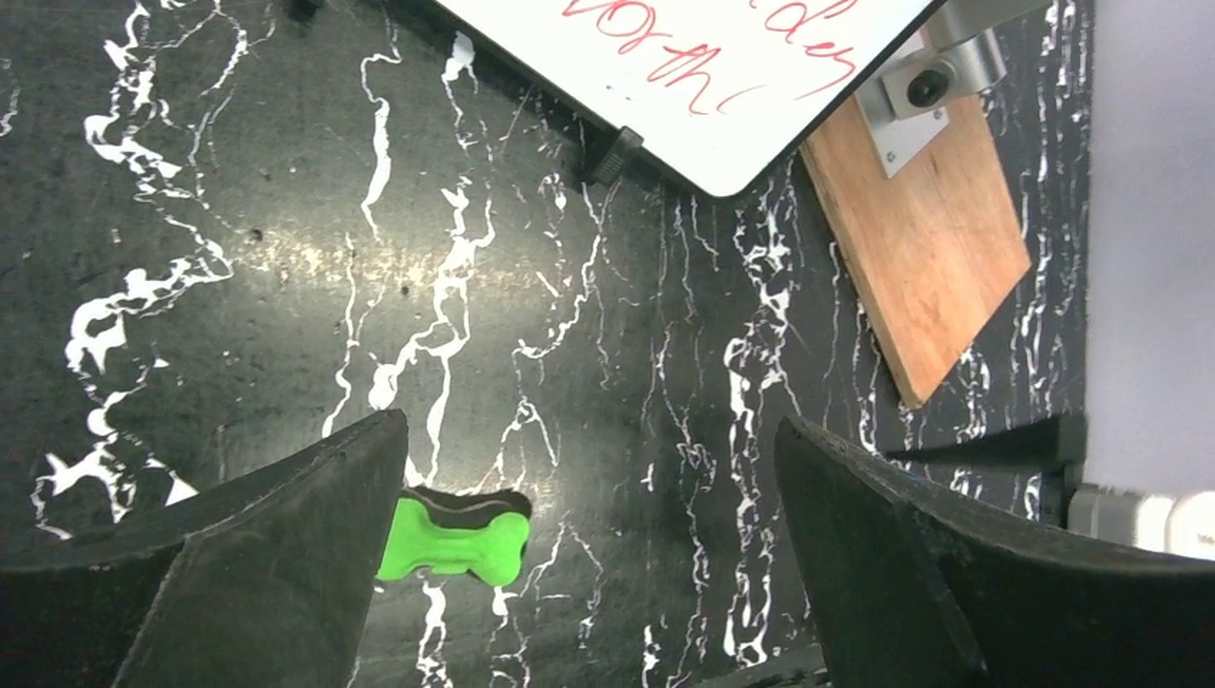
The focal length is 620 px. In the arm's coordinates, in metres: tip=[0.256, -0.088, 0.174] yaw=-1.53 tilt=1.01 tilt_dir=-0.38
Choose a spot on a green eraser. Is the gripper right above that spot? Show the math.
Green eraser: at (453, 551)
Spot straight below the gripper: (398, 390)
Offset right in the image ≈ 0.018 m
Offset up in the image ≈ -0.071 m
Image right, in the arm's axes = (cos(yaw), sin(yaw)) = (cos(-1.53), sin(-1.53)) = (0.041, -0.999)
Image up, in the arm's axes = (-sin(yaw), cos(yaw)) = (0.999, 0.041)
Move = offset right × image right + offset up × image up = 0.018 × (0.041, -0.999) + (-0.071) × (0.999, 0.041) = (-0.070, -0.021) m
New position = tip + move = (0.256, -0.088) + (-0.070, -0.021) = (0.186, -0.109) m
Distance to move = √((-0.070)² + (-0.021)²) = 0.073 m
Lined up (within 0.02 m)? 0.073 ≥ 0.02, so no
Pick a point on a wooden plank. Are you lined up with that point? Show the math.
Wooden plank: at (926, 228)
Spot straight below the gripper: (398, 390)
Offset right in the image ≈ 0.403 m
Offset up in the image ≈ 0.117 m
Image right, in the arm's axes = (cos(yaw), sin(yaw)) = (cos(-1.53), sin(-1.53)) = (0.041, -0.999)
Image up, in the arm's axes = (-sin(yaw), cos(yaw)) = (0.999, 0.041)
Move = offset right × image right + offset up × image up = 0.403 × (0.041, -0.999) + 0.117 × (0.999, 0.041) = (0.133, -0.398) m
New position = tip + move = (0.256, -0.088) + (0.133, -0.398) = (0.389, -0.486) m
Distance to move = √(0.133² + (-0.398)²) = 0.420 m
Lined up (within 0.02 m)? 0.420 ≥ 0.02, so no
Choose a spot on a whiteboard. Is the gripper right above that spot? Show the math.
Whiteboard: at (715, 75)
Spot straight below the gripper: (398, 390)
Offset right in the image ≈ 0.133 m
Offset up in the image ≈ 0.154 m
Image right, in the arm's axes = (cos(yaw), sin(yaw)) = (cos(-1.53), sin(-1.53)) = (0.041, -0.999)
Image up, in the arm's axes = (-sin(yaw), cos(yaw)) = (0.999, 0.041)
Move = offset right × image right + offset up × image up = 0.133 × (0.041, -0.999) + 0.154 × (0.999, 0.041) = (0.159, -0.127) m
New position = tip + move = (0.256, -0.088) + (0.159, -0.127) = (0.415, -0.215) m
Distance to move = √(0.159² + (-0.127)²) = 0.203 m
Lined up (within 0.02 m)? 0.203 ≥ 0.02, so no
